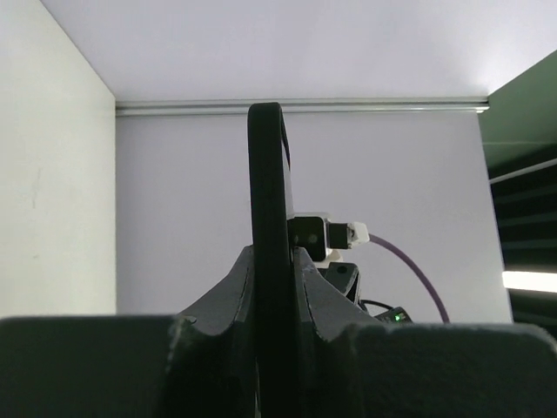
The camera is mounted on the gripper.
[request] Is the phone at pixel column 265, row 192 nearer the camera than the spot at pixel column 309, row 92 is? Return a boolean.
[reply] True
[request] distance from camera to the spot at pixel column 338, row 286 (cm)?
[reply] Approximately 24 centimetres
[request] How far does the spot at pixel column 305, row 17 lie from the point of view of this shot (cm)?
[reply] Approximately 52 centimetres
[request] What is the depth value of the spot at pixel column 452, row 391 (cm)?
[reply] Approximately 3 centimetres
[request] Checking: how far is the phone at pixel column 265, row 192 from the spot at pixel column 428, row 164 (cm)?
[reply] Approximately 84 centimetres
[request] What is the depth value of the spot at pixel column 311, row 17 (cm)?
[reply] Approximately 53 centimetres
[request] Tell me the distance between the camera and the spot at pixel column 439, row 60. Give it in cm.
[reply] Approximately 66 centimetres
